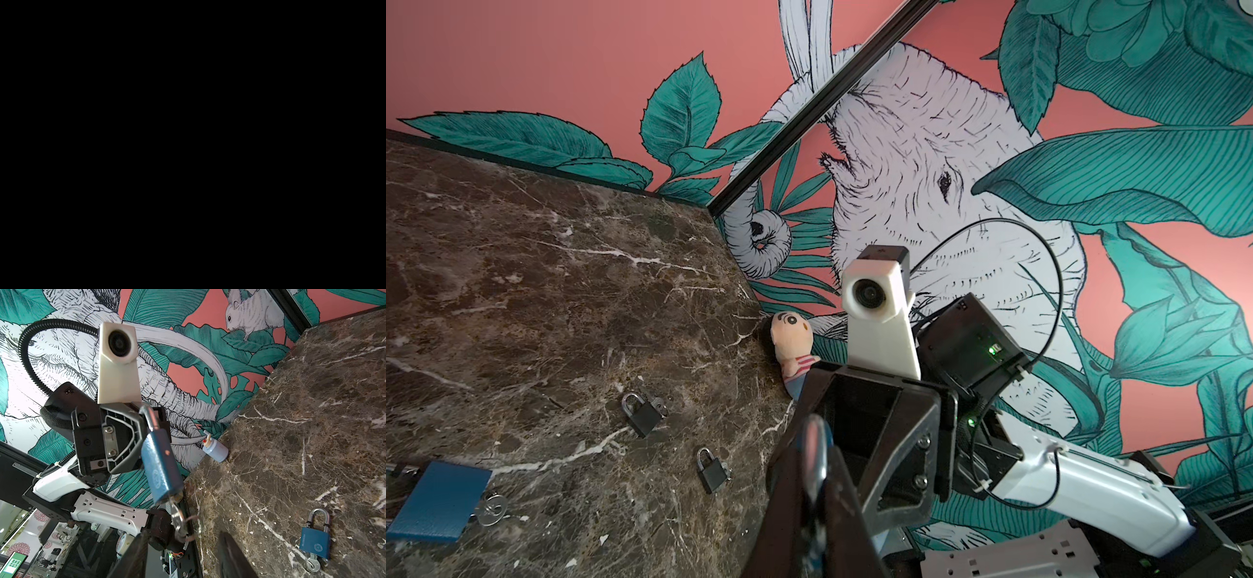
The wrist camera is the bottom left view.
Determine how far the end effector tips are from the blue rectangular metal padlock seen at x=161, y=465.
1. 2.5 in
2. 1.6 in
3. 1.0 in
2
